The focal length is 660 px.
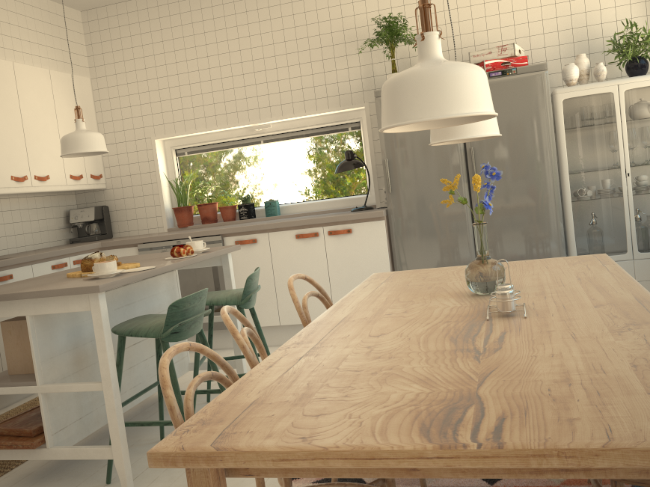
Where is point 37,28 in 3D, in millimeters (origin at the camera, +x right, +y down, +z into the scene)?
(-2229, -1671, 5124)

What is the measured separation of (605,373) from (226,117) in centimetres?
467

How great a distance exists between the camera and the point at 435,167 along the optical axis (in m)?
4.52

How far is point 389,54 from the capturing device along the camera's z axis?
5.03m

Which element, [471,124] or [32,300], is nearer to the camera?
[471,124]

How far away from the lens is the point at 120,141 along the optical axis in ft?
18.8

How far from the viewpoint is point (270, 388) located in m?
1.28

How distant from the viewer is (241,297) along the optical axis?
3.32m

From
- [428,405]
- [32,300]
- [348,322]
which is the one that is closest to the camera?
[428,405]

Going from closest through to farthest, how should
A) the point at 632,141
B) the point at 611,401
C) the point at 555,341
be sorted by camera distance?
the point at 611,401 < the point at 555,341 < the point at 632,141

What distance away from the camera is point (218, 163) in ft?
18.7

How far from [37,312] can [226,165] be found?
3.12 metres

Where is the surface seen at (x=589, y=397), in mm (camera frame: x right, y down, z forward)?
(405, 236, 1021)

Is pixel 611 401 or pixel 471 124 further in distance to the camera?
pixel 471 124

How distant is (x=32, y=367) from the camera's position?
115 inches

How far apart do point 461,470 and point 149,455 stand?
0.48m

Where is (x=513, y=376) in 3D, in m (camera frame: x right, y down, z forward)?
(0.33, 0.23, 1.17)

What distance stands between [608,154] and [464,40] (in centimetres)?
135

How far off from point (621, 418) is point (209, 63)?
5003 mm

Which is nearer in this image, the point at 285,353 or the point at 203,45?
the point at 285,353

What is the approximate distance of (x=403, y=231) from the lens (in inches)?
182

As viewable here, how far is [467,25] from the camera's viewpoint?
4.86 m

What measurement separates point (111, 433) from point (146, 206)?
3.30 metres
